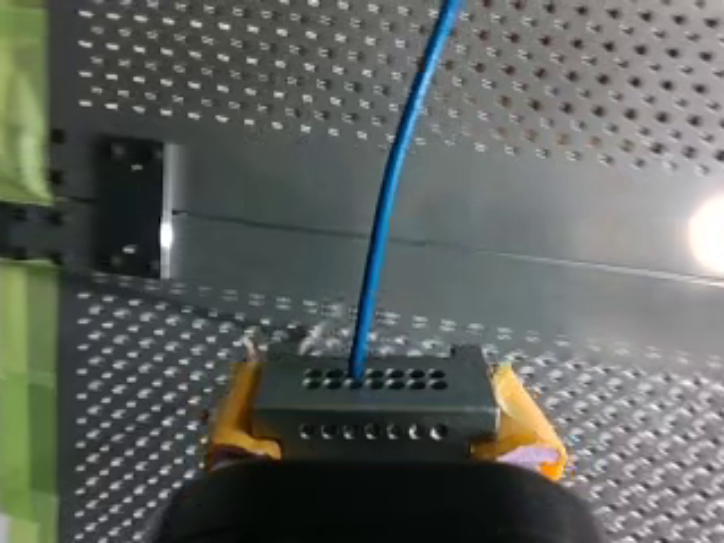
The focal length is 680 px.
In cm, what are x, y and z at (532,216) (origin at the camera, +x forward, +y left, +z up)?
(46.2, -11.6, 3.7)

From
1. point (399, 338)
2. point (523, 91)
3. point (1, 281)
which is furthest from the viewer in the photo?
point (1, 281)

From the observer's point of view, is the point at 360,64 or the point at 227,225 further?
the point at 227,225

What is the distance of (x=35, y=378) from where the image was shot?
0.53 m

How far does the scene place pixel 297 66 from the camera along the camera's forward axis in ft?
1.53

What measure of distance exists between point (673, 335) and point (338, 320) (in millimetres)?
230

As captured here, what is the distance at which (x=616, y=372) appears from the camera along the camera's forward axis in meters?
0.47

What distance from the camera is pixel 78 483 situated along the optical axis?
0.54m

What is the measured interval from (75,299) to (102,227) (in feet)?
0.20

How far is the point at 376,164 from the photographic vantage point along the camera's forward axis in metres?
0.47

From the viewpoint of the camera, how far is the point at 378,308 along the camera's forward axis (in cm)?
48.6

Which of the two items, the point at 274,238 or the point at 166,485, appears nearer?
the point at 274,238

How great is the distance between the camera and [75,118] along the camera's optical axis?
0.49 m

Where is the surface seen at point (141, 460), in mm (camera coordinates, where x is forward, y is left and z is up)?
(531, 172, -148)

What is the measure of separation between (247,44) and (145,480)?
338mm

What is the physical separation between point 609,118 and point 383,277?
0.18m

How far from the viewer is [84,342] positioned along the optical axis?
1.710 ft
